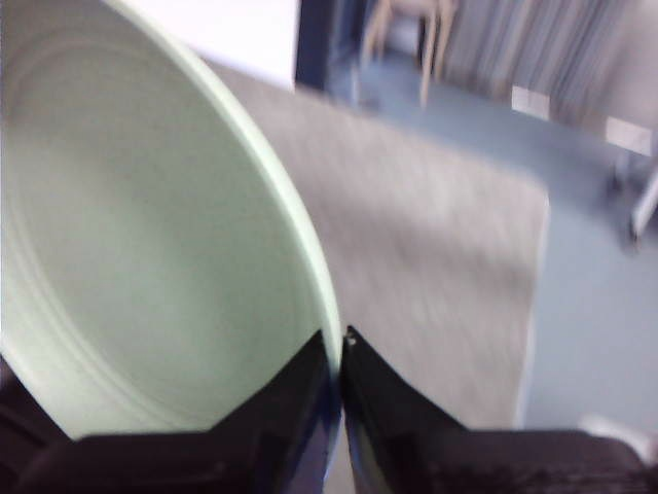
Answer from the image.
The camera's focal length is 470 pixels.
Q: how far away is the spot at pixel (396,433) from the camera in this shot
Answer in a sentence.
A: The distance from the camera to the spot at pixel (396,433) is 7.7cm.
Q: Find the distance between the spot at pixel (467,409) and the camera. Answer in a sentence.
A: The spot at pixel (467,409) sits 42.4cm from the camera.
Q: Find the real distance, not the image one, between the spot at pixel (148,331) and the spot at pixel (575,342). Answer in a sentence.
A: A straight line from the spot at pixel (148,331) to the spot at pixel (575,342) would be 171.0cm long.
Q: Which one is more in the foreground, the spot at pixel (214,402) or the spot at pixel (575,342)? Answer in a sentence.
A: From the camera's viewpoint, the closer of the spot at pixel (214,402) and the spot at pixel (575,342) is the spot at pixel (214,402).
